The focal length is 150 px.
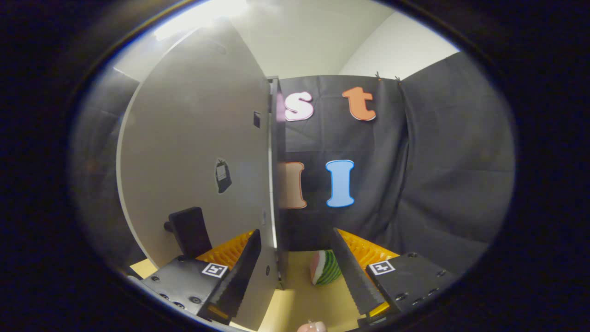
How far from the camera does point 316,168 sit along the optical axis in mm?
791

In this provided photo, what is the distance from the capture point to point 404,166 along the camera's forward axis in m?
0.656

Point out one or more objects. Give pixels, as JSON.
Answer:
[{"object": "small dark sticker", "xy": [223, 174]}, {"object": "dark block-shaped handle", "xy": [189, 233]}, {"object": "yellowish tabletop", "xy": [299, 299]}, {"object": "small dark square", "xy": [256, 119]}, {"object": "shoe cabinet door", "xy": [198, 152]}, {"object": "person", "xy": [312, 327]}]

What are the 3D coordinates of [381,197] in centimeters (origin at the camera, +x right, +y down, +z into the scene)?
(43.5, 15.1, 70.2)

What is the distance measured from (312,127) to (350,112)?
227mm

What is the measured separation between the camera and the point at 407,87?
555 mm

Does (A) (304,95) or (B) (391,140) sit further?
(A) (304,95)

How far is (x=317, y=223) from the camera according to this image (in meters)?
0.815

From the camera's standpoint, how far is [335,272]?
0.489m

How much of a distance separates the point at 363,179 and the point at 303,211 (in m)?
0.386

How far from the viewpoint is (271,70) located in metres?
1.562

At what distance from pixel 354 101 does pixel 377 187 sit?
0.540 meters

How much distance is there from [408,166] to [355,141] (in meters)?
0.329

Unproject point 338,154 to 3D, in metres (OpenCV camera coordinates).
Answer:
(0.206, -0.106, 0.758)

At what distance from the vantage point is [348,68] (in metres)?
1.268

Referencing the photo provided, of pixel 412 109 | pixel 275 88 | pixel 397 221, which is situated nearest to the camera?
pixel 275 88

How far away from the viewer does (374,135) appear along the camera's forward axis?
0.697 meters

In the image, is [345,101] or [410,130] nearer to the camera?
[410,130]
